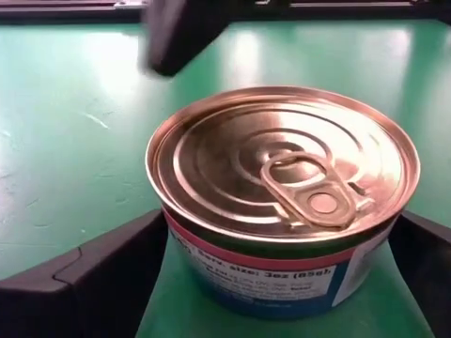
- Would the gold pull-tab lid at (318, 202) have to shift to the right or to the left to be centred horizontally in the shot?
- left
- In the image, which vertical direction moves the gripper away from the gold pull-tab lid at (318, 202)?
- down
